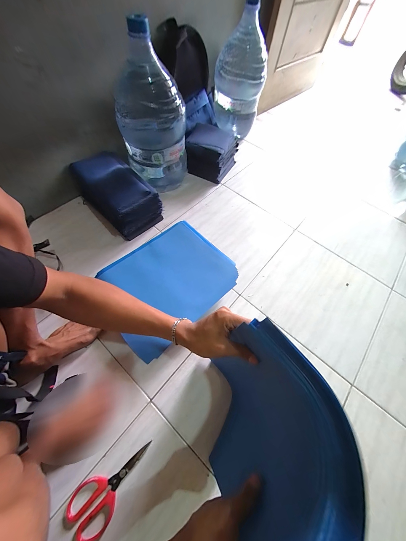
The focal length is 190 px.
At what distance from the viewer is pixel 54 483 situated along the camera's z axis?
41.3cm

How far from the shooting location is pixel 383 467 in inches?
18.01

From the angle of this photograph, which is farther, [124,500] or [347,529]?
[124,500]

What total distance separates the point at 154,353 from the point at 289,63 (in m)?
1.67

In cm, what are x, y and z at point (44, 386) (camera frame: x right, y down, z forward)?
(-41.2, 30.1, 49.6)

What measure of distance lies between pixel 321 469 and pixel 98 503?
0.50 m

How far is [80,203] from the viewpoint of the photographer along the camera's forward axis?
798mm

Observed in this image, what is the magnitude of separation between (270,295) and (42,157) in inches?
36.12

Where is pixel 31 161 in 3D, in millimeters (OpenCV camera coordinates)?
(-590, -375, 658)

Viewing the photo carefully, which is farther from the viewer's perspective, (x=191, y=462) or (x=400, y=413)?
(x=400, y=413)

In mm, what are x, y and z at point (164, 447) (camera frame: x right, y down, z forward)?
(-92, 421, 453)

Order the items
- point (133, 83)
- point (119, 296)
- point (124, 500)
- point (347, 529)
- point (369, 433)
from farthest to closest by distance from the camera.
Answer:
1. point (133, 83)
2. point (369, 433)
3. point (124, 500)
4. point (119, 296)
5. point (347, 529)

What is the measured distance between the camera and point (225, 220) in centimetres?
81.0

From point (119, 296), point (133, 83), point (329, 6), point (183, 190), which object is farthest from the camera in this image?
point (329, 6)

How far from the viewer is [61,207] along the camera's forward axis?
0.77 m

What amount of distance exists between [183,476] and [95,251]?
0.71m

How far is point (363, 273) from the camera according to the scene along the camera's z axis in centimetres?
72.2

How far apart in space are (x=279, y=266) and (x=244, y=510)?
61.0 centimetres

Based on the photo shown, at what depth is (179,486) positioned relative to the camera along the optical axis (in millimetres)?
426

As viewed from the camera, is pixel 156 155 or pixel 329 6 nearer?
pixel 156 155

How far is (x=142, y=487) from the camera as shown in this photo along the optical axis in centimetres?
42.1

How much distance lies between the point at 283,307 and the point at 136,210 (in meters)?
0.60

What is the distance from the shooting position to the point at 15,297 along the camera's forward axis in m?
0.23
